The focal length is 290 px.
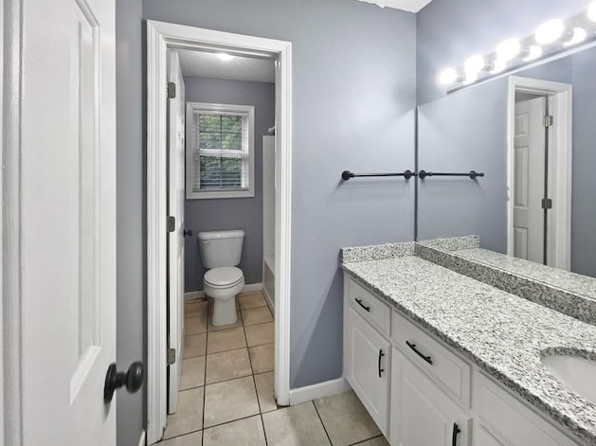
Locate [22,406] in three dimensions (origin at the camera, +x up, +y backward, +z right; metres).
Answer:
(-0.18, -0.28, -0.27)

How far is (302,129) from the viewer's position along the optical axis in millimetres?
1631

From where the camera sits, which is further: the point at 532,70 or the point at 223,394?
the point at 223,394

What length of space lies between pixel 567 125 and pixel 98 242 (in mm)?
1536

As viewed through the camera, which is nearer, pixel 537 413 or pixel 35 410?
pixel 35 410

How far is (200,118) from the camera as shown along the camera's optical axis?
10.4 ft

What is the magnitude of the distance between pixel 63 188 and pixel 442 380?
3.84 ft

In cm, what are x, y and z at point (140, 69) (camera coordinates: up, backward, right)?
(72, -136, -74)

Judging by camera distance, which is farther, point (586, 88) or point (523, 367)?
point (586, 88)

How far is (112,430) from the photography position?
630 millimetres

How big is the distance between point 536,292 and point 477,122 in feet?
2.94

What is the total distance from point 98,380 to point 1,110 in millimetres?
491

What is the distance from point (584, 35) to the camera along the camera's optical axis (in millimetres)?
1086

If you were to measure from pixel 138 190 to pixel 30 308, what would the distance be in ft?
3.92

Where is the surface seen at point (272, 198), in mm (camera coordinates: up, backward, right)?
(286, -3369, -295)

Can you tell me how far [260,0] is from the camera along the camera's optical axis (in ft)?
5.04

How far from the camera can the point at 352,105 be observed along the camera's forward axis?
1.72m

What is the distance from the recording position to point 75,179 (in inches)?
17.3

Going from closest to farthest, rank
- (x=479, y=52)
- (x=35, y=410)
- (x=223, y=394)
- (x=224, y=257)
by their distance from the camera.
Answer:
(x=35, y=410) → (x=479, y=52) → (x=223, y=394) → (x=224, y=257)

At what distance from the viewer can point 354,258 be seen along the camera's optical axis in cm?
176

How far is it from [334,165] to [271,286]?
1.62 meters

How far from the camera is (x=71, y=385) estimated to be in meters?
0.42

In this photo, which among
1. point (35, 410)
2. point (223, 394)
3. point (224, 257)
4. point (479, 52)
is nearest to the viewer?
point (35, 410)
